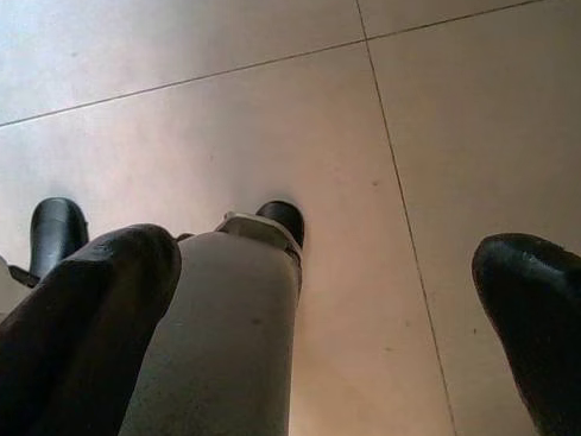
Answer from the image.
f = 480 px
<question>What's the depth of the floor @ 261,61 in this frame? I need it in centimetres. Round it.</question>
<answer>It's about 59 centimetres away.</answer>
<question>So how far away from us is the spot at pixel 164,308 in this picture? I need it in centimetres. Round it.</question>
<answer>10 centimetres from the camera.</answer>
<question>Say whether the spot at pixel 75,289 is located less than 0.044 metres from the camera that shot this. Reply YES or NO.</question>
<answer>NO.</answer>
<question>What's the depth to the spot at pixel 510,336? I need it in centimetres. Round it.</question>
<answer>Its depth is about 9 centimetres.</answer>
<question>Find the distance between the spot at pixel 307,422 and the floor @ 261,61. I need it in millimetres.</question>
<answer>Somewhere around 463 millimetres.</answer>
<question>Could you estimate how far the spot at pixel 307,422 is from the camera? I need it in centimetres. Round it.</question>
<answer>Around 63 centimetres.</answer>
